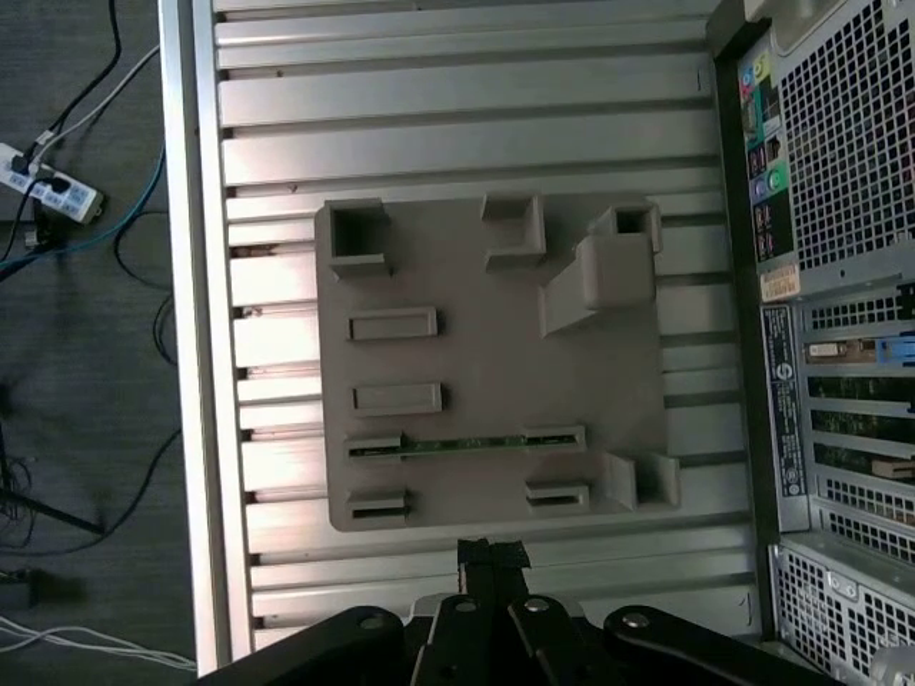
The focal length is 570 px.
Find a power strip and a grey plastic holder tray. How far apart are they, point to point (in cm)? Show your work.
Power strip: pixel (80, 200), depth: about 118.0 cm
Grey plastic holder tray: pixel (491, 342), depth: about 36.1 cm
Difference in the image plane: about 86.9 cm
Depth difference = 118.0 - 36.1 = 81.9 cm
Distance = sqrt(difference in the image plane^2 + depth difference^2) = sqrt(86.9^2 + 81.9^2) = 119.4 cm
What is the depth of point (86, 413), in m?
1.19
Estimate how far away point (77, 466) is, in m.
1.18
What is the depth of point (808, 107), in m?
0.30
